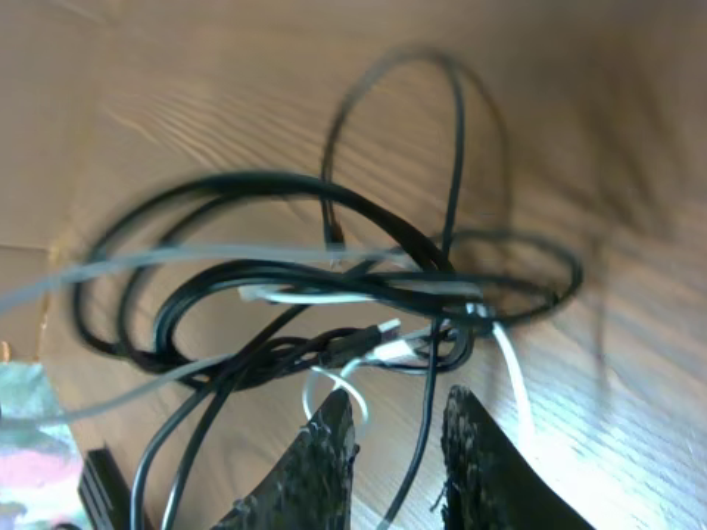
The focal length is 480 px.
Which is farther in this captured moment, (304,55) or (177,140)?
(177,140)

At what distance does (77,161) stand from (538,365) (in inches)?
32.43

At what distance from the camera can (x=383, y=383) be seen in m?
0.309

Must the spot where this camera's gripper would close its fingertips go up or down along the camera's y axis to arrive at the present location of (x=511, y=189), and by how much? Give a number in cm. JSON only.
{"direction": "up", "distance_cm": 7.6}

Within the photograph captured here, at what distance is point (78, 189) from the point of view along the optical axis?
31.44 inches

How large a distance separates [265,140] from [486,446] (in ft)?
1.299

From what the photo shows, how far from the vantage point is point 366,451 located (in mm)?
315

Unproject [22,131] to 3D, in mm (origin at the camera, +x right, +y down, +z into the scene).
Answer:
(-501, -203, 754)

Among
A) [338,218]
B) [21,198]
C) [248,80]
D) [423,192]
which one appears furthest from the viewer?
[21,198]

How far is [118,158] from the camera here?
68.3 centimetres

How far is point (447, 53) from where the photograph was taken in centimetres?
29.5

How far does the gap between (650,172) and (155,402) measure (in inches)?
20.42

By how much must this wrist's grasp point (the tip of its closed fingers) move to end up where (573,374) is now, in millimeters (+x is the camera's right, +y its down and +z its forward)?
(101, 19, 130)

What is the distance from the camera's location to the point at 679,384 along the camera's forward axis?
0.193 meters

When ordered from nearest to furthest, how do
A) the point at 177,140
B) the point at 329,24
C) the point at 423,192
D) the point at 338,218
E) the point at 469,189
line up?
the point at 469,189, the point at 423,192, the point at 338,218, the point at 329,24, the point at 177,140

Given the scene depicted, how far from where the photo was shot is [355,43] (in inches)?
13.99

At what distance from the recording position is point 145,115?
628 mm

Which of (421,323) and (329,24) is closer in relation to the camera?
(421,323)

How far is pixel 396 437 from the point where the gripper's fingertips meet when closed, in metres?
0.217

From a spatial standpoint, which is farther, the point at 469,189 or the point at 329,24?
the point at 329,24

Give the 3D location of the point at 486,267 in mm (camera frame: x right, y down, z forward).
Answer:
(75, 1, 263)

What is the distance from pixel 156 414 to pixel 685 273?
515 mm

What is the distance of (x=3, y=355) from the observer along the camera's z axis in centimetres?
85.5

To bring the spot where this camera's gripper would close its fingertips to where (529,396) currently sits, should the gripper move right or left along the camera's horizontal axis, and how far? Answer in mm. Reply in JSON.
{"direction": "right", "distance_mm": 84}

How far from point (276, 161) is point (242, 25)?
0.165 metres

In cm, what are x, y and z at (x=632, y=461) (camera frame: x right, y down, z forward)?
(12.4, 8.7, 20.3)

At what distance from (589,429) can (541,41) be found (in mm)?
201
